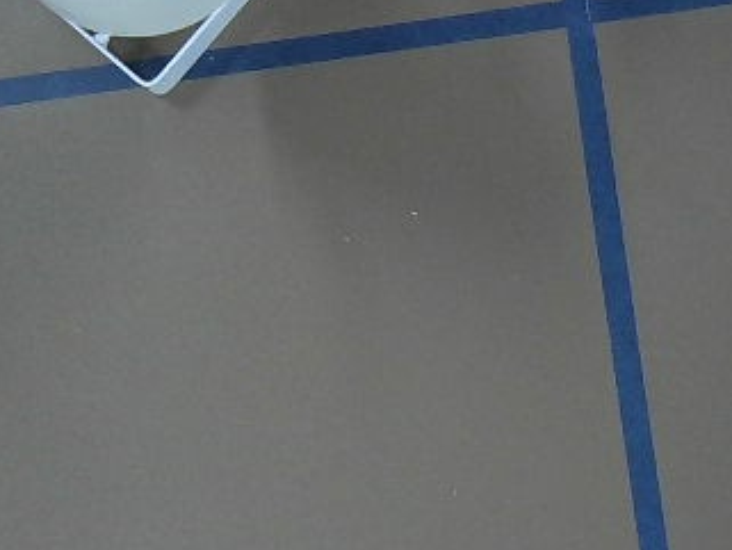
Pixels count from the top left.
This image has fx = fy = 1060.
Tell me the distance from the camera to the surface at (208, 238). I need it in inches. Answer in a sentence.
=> From the lens, the surface at (208, 238) is about 15.3 inches away.
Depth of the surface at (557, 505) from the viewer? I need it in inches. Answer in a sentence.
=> The surface at (557, 505) appears at a camera distance of 14.6 inches.
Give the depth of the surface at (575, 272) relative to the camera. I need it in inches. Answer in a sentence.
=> The surface at (575, 272) has a depth from the camera of 14.7 inches.
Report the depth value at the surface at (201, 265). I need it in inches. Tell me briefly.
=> The surface at (201, 265) sits 15.3 inches from the camera.
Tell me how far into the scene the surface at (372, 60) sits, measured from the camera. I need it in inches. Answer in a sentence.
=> The camera sees the surface at (372, 60) at a depth of 15.1 inches.
